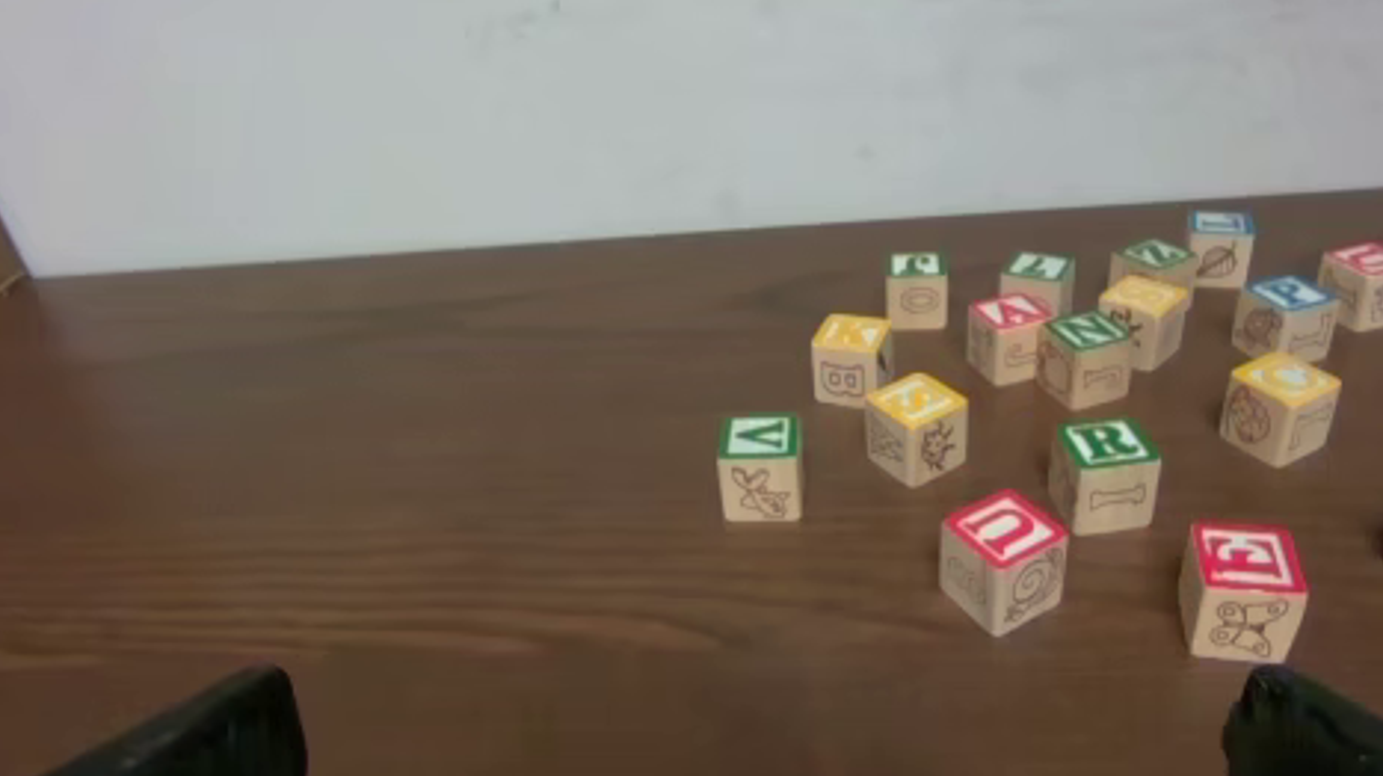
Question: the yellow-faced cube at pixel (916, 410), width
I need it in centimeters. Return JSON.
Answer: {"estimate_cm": 3.8}

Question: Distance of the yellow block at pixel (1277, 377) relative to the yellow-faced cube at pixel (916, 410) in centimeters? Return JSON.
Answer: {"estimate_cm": 14.1}

